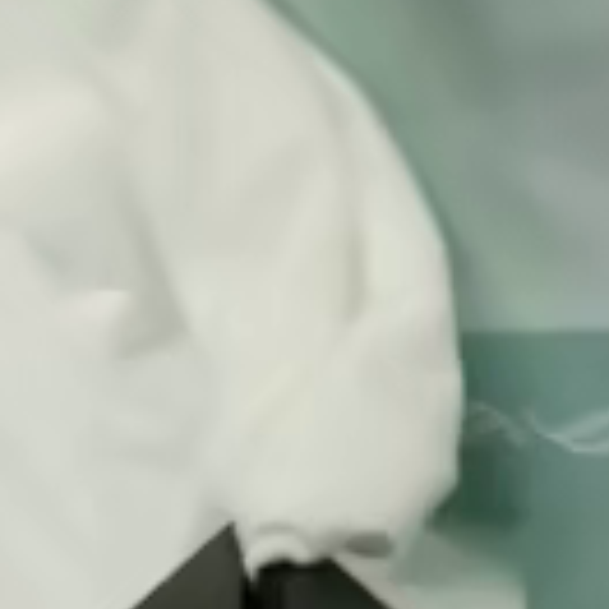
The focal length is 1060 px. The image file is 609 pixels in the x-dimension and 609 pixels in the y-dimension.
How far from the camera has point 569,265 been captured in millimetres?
195

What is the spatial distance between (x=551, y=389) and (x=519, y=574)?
0.150ft

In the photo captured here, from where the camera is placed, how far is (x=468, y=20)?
0.608ft

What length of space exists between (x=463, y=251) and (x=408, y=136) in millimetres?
25

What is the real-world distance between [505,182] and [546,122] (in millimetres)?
16

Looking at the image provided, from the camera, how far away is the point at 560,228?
19.3 centimetres

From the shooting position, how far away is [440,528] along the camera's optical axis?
0.778 ft

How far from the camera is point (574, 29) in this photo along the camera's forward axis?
17.1 centimetres

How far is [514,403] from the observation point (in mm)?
215

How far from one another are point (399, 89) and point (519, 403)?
0.066 metres

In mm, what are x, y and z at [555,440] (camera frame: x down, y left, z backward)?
(27, -49, -210)

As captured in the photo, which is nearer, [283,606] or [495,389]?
[283,606]

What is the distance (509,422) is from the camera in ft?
0.711

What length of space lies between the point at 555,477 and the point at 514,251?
1.84 inches

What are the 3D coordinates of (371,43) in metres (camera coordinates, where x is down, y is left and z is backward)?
(-0.050, -0.013, -0.205)

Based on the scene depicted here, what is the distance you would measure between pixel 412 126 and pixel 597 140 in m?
0.039

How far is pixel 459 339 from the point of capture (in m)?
0.219

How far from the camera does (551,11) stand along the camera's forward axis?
0.172 meters

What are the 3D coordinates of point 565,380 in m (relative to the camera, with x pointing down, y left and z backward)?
(0.015, -0.049, -0.204)
